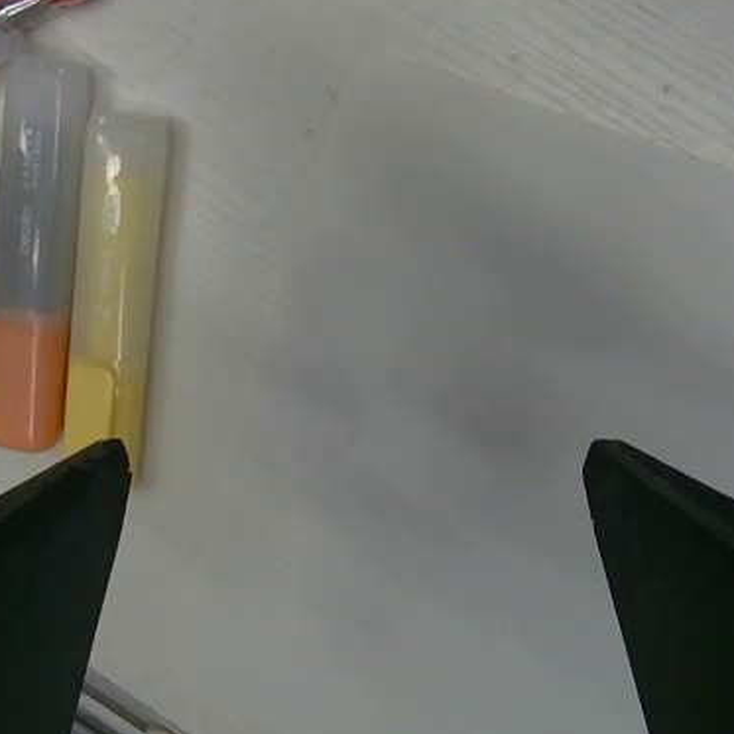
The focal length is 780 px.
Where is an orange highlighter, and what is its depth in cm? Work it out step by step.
Pixel: (36, 258)
Opposite edges: (24, 451), (50, 59)
Size in pixels = sqrt((50 - 24)^2 + (451 - 59)^2) = 393 px
Real size ≈ 11.8 cm
Distance = focal length * real size / size in pixels = 780 * 11.8 / 393 = 23.4 cm
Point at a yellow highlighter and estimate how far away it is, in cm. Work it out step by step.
Pixel: (119, 290)
Opposite edges: (73, 291), (155, 299)
Size in pixels = sqrt((155 - 73)^2 + (299 - 291)^2) = 82 px
Real size ≈ 2.4 cm
Distance = focal length * real size / size in pixels = 780 * 2.4 / 82 = 22.8 cm
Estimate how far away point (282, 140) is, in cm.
21.7
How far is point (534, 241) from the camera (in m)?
0.21
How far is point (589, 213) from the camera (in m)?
0.21
